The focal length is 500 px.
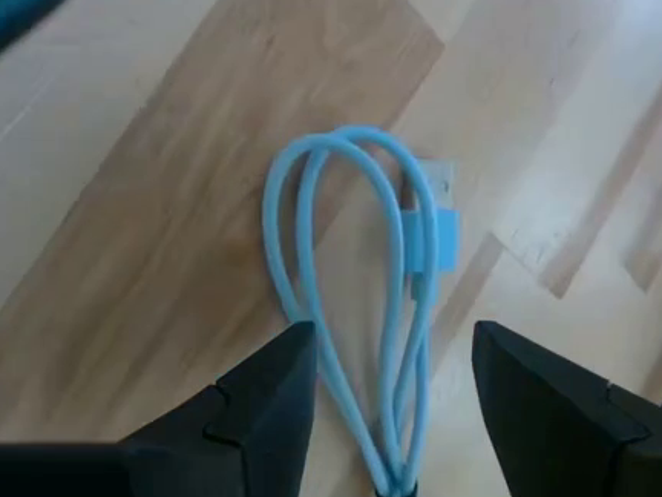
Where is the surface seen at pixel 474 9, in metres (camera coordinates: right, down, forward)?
(0.036, -0.059, 0.122)

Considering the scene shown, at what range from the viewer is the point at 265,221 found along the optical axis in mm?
108

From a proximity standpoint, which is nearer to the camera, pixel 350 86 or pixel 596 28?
pixel 350 86

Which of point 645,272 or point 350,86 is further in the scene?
point 645,272

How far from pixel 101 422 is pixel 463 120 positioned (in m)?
0.110

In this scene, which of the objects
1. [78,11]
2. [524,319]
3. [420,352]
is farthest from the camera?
[524,319]

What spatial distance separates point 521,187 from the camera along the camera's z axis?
142 mm

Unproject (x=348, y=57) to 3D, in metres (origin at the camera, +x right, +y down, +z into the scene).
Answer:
(0.004, -0.042, 0.110)

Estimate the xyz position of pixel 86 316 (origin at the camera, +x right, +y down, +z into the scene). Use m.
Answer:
(-0.047, 0.013, 0.097)

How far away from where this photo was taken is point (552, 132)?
0.470ft

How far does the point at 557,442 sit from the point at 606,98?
123 millimetres

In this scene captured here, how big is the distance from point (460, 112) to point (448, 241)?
0.033m

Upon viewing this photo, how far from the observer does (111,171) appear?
9.4cm

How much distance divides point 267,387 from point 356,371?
2.31 inches

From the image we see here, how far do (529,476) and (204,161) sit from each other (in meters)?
0.083

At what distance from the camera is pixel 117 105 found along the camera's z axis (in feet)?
0.303

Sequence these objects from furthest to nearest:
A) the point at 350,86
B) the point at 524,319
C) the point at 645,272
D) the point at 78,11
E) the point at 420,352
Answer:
the point at 645,272 → the point at 524,319 → the point at 420,352 → the point at 350,86 → the point at 78,11

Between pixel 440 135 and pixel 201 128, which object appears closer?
pixel 201 128

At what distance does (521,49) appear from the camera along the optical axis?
0.132 meters

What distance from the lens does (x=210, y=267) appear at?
106 millimetres

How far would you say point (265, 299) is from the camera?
0.114 m

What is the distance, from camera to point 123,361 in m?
0.102

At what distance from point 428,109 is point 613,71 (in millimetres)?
72
